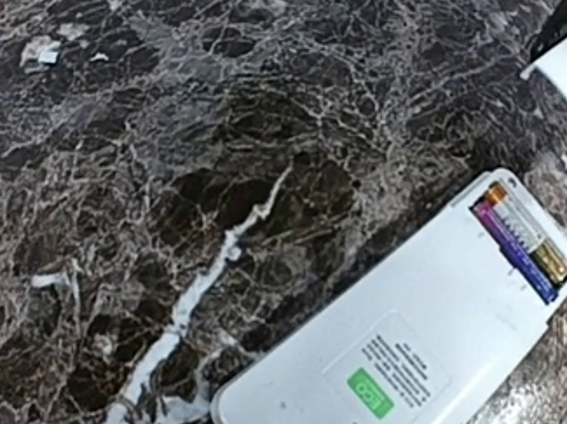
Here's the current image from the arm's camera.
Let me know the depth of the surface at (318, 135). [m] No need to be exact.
It's roughly 0.21 m from the lens.
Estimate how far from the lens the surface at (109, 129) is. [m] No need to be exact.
Maybe 0.19 m.
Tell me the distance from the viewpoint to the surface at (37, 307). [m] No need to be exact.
Its depth is about 0.16 m.
